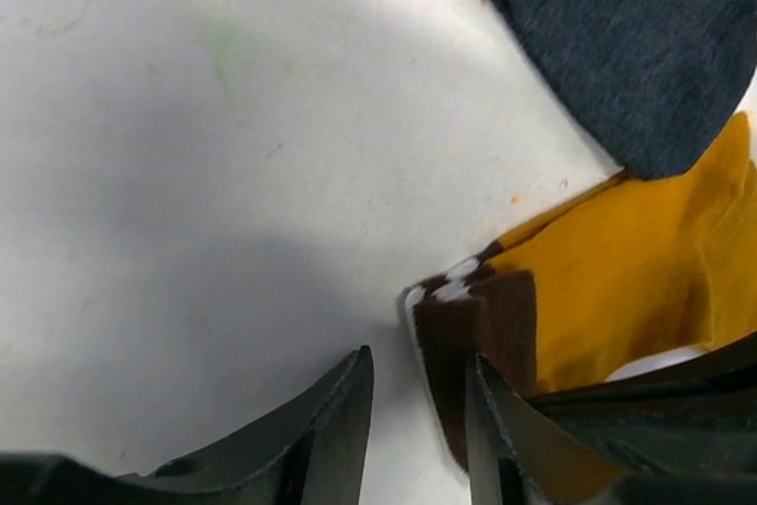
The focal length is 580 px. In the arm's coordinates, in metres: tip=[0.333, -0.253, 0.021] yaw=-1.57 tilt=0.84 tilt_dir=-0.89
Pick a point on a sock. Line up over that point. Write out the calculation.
Sock: at (640, 270)
Spot straight below the gripper: (389, 348)
Offset right in the image ≈ 0.107 m
Offset up in the image ≈ 0.001 m
Image right, in the arm's axes = (cos(yaw), sin(yaw)) = (cos(-1.57), sin(-1.57)) = (0.001, -1.000)
Image up, in the arm's axes = (-sin(yaw), cos(yaw)) = (1.000, 0.001)
Move = offset right × image right + offset up × image up = 0.107 × (0.001, -1.000) + 0.001 × (1.000, 0.001) = (0.001, -0.107) m
Target = tip + move = (0.333, -0.253) + (0.001, -0.107) = (0.334, -0.360) m
Length of the move = √(0.001² + (-0.107)²) = 0.107 m
Lined up already (within 0.02 m)? 0.107 ≥ 0.02, so no
